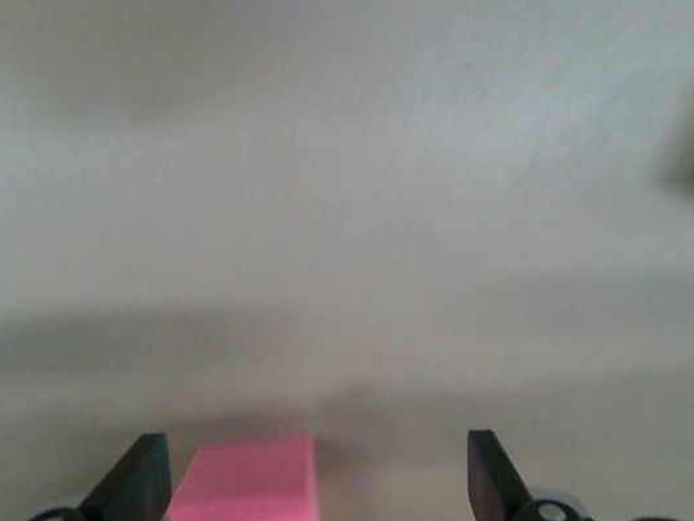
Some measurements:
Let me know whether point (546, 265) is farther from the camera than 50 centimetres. No.
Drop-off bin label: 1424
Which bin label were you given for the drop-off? The drop-off bin label is 1424.
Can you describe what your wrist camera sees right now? A plain, pale grey surface with soft shadows fills most of the view. At the bottom edge, a pink block is partly visible between two dark gripper fingers, closer to the left one. A blurry dark patch also shows at the right edge.
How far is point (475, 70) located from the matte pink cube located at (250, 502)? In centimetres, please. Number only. 22.9
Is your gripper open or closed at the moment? Your gripper is open, with a wide gap between its fingers.
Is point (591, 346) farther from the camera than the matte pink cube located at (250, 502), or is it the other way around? point (591, 346)
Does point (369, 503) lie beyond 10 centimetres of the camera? Yes.
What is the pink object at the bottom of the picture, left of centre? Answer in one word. Block
